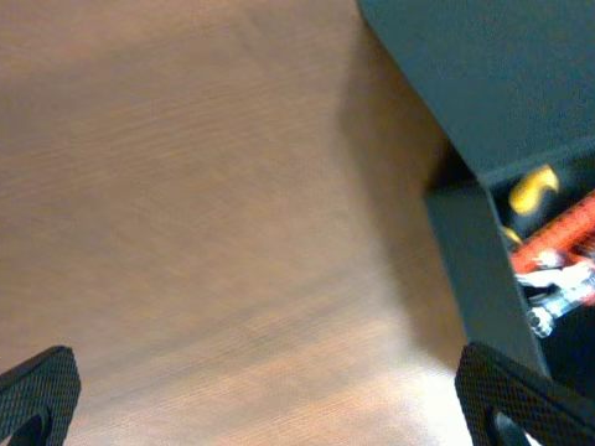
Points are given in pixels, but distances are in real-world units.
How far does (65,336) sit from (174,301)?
0.291 ft

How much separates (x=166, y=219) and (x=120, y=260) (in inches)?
1.91

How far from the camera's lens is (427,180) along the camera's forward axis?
357 mm

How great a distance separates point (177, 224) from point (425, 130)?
0.226m

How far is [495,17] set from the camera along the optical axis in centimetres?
34.4

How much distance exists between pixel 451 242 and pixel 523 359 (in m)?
0.098

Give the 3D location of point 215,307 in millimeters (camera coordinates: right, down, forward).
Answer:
(-67, 69, 324)

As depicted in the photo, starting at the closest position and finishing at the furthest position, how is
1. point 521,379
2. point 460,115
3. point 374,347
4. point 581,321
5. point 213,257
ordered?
point 521,379
point 460,115
point 213,257
point 374,347
point 581,321

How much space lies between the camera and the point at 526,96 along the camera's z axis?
0.304 metres

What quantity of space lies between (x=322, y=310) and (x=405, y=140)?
0.162 meters

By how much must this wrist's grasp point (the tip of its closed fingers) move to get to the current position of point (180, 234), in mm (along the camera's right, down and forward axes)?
(-88, -24, 225)

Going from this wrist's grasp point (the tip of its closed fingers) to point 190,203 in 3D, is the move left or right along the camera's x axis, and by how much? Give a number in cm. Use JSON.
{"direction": "left", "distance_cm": 8.0}

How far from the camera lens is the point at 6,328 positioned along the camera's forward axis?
0.970 ft

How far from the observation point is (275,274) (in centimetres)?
33.3

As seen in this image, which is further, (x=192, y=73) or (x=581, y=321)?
(x=581, y=321)

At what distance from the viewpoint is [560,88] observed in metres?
0.308

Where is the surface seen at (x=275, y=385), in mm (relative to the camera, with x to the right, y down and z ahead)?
(-18, 134, 331)

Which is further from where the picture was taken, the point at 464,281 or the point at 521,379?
the point at 464,281

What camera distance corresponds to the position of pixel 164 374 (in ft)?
1.036

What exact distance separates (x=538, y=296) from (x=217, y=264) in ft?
0.901

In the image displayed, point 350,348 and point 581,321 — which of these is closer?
point 350,348

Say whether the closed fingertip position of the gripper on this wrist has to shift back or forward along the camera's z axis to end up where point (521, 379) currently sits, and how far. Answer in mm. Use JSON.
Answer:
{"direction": "back", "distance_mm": 18}

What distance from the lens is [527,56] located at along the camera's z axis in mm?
324

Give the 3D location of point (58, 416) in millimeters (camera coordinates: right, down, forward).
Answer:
(-52, 43, 84)

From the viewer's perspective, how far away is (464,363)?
97mm

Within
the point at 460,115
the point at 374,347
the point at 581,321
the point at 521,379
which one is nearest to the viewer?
the point at 521,379

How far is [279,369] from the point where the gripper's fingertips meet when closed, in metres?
0.252
